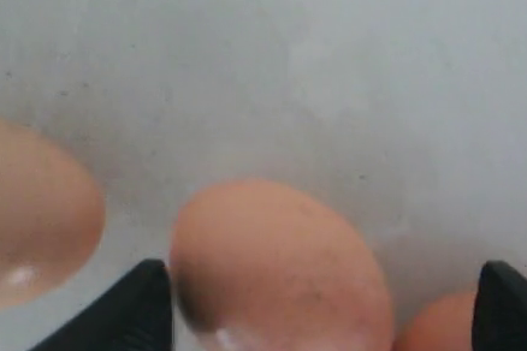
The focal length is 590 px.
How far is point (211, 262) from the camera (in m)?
0.12
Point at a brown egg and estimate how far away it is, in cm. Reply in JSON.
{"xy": [285, 297], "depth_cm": 11.3}
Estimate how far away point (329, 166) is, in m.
0.16
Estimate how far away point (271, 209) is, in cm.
12.2
